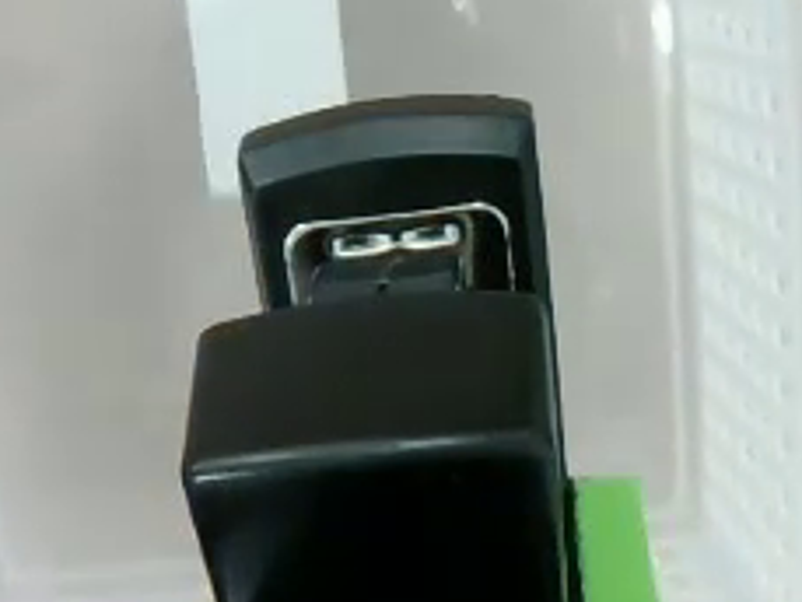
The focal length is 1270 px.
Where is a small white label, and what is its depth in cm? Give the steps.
Position in the image: (260, 29)
Endpoints: (199, 91), (345, 72)
Size in the image = √((345 - 199)² + (91 - 72)²) = 147 px
Real size ≈ 3.5 cm
Depth = focal length × real size / size in the image = 1270 × 3.5 / 147 = 30.2 cm
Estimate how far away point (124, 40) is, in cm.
29.6
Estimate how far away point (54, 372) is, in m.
0.316
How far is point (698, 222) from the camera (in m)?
0.292
